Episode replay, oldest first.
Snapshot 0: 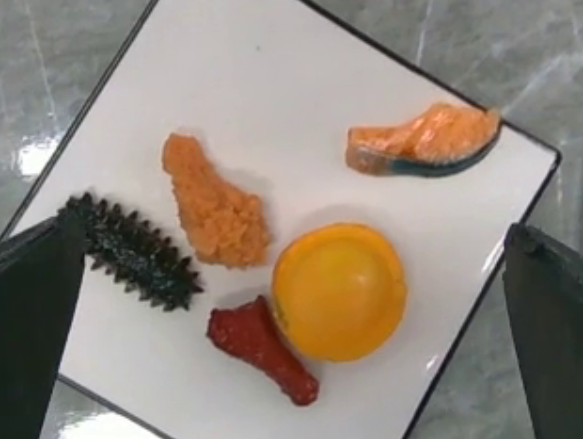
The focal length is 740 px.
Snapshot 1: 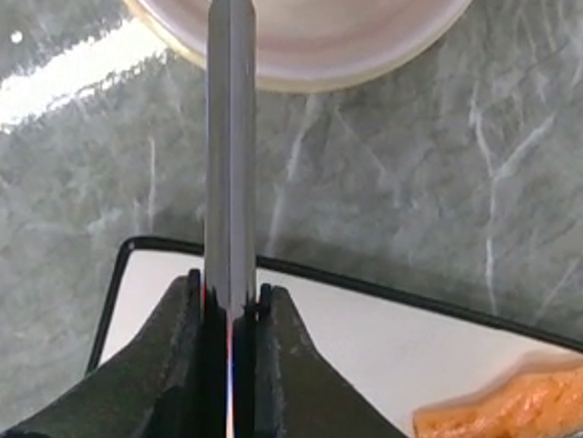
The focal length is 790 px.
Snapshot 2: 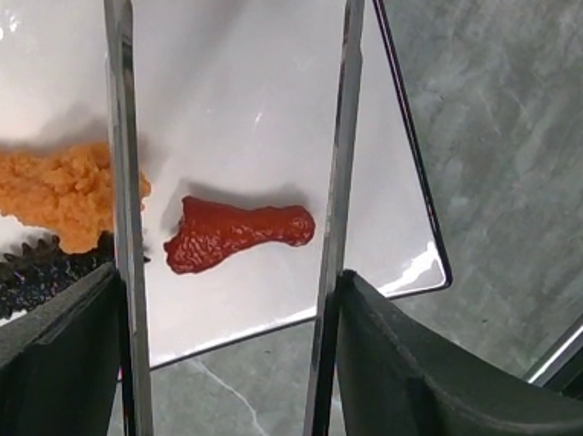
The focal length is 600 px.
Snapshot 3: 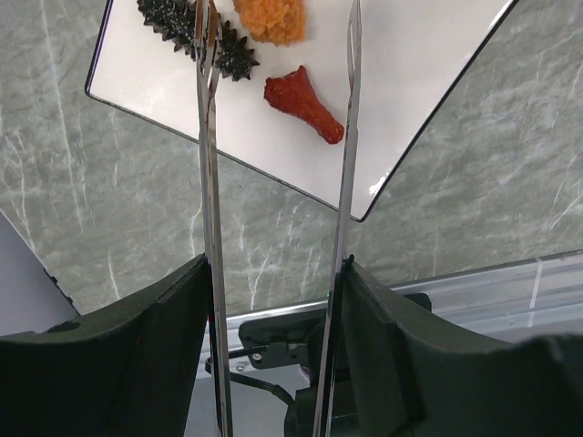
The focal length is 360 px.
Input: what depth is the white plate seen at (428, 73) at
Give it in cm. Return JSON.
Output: {"value_cm": 23.4}
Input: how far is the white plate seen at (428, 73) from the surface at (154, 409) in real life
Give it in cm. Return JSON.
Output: {"value_cm": 24.1}
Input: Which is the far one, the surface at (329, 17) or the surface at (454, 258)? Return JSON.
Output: {"value": "surface at (454, 258)"}
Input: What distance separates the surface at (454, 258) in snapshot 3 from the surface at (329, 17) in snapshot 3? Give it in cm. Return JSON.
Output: {"value_cm": 24.1}
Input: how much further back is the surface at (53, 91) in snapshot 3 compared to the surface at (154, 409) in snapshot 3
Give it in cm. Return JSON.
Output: {"value_cm": 16.4}
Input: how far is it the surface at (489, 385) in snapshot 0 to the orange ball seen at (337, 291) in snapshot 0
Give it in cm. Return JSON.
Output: {"value_cm": 10.8}
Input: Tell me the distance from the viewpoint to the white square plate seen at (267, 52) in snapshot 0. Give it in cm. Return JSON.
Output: {"value_cm": 36.0}
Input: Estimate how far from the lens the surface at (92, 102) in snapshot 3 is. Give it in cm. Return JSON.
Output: {"value_cm": 25.6}
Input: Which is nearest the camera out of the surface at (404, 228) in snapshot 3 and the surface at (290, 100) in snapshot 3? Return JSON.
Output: {"value": "surface at (290, 100) in snapshot 3"}
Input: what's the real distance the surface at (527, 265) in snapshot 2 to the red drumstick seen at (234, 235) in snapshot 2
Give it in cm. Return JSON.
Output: {"value_cm": 15.5}
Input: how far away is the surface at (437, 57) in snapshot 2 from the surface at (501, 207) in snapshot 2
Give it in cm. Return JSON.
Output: {"value_cm": 8.3}
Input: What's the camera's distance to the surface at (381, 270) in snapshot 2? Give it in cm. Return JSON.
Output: {"value_cm": 27.0}
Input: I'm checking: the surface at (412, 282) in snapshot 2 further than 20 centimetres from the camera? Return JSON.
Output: {"value": true}
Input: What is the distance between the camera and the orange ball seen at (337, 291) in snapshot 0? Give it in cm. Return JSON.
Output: {"value_cm": 34.2}
